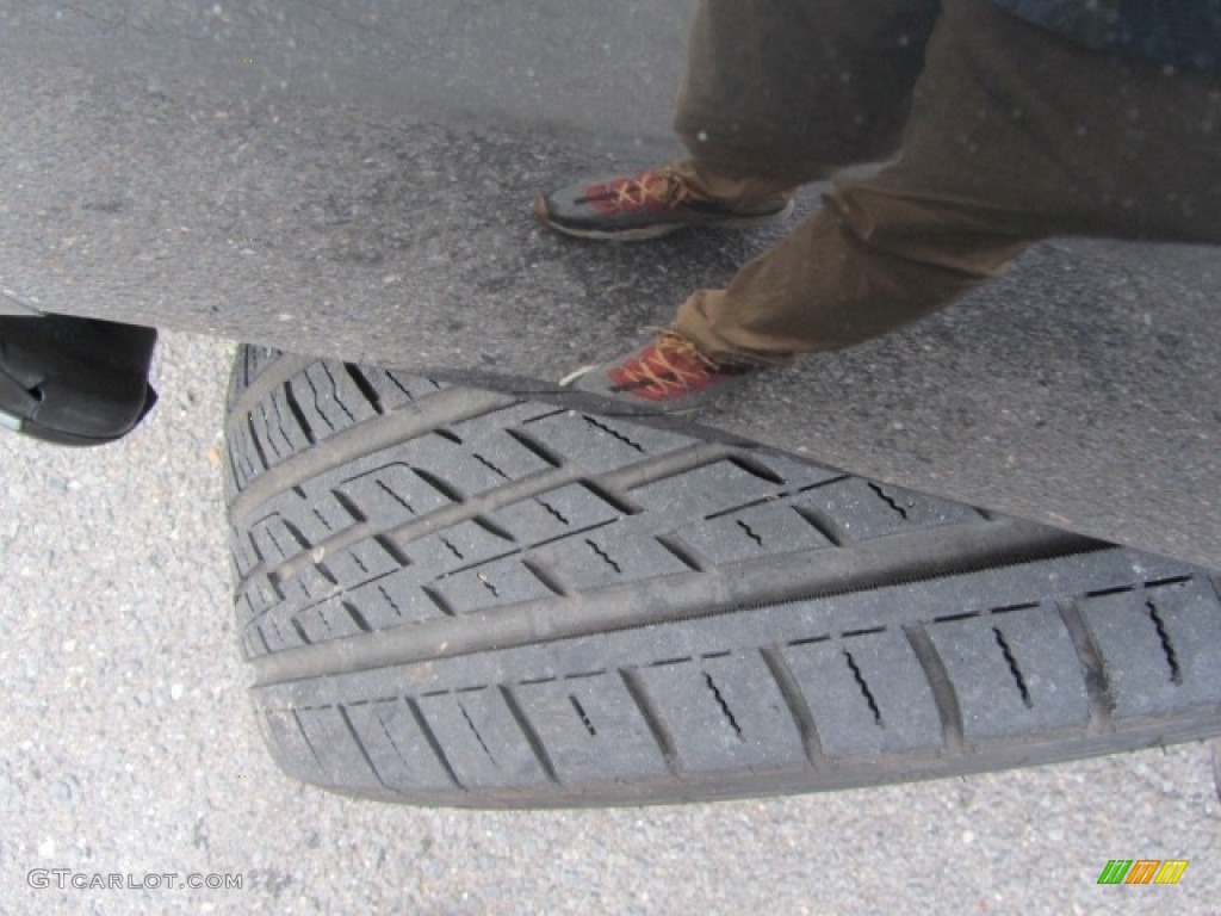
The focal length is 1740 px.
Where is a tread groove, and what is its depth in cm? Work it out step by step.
Position in the image: (1089, 666)
Edges: (1070, 601), (1110, 730)
Size in the image = sqrt((1110 - 1070)**2 + (730 - 601)**2) = 135 px
Actual size ~ 3.5 cm
Distance = focal length * actual size / size in the image = 1740 * 3.5 / 135 = 45.1 cm
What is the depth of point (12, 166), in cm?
41.6
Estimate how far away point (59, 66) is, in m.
0.379
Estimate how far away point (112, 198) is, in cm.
42.2
